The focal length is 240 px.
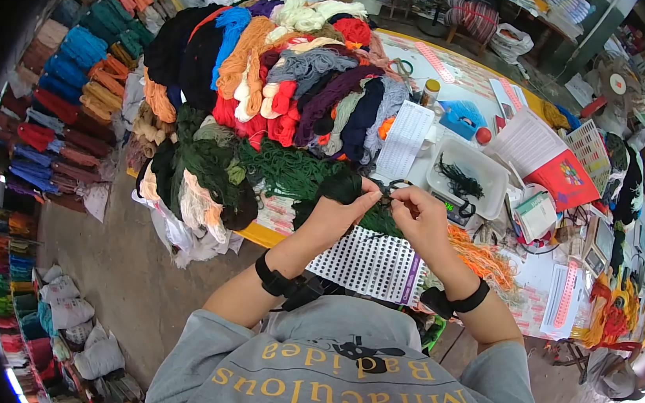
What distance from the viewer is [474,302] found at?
0.941 feet

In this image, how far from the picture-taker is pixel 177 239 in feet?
3.903

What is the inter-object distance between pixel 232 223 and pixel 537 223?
3.716 feet

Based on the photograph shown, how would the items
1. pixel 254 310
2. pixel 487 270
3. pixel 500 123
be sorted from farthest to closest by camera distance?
pixel 500 123, pixel 487 270, pixel 254 310

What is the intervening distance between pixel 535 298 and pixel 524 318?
10.5cm

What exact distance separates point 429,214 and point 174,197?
90.3cm

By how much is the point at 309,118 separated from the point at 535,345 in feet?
7.341

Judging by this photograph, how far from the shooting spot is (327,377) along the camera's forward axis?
210mm

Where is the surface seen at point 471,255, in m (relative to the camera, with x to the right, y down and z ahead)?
(0.503, 0.179, 0.694)

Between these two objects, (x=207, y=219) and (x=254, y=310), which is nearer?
(x=254, y=310)

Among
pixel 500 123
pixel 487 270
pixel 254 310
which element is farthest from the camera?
pixel 500 123

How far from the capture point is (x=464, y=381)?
10.21 inches

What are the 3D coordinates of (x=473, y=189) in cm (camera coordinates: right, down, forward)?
(51.0, -4.8, 70.9)

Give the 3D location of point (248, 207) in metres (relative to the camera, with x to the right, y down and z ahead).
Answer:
(-0.266, 0.020, 0.847)

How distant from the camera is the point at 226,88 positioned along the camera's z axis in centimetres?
64.1

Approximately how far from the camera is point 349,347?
0.288 meters

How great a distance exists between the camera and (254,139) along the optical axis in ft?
2.600

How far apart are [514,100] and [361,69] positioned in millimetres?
848

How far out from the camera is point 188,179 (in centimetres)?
77.4

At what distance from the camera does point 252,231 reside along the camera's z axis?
0.833 m

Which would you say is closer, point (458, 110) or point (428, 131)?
point (428, 131)

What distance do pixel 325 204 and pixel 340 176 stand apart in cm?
4.6

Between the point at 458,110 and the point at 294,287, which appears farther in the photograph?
the point at 458,110
